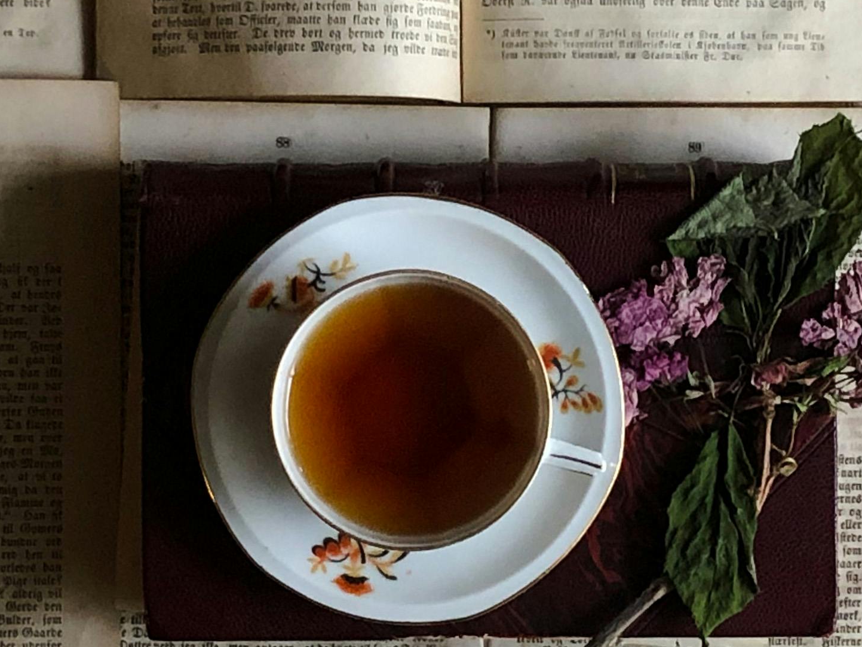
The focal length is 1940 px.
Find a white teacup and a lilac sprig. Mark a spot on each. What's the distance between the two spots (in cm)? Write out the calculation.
White teacup: pixel (414, 411), depth ≈ 61.8 cm
Lilac sprig: pixel (797, 380), depth ≈ 64.5 cm
Offset across the image ≈ 12.7 cm
Depth offset = 64.5 - 61.8 = 2.7 cm
Total distance = √(offset across the image² + depth offset²) = √(12.7² + 2.7²) = 13.0 cm
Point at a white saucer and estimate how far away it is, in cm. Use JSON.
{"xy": [272, 328], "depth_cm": 62.8}
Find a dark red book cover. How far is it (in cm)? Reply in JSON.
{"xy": [655, 449], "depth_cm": 64.7}
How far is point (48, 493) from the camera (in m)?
0.692
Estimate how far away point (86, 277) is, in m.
0.692
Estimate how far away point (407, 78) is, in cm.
67.5
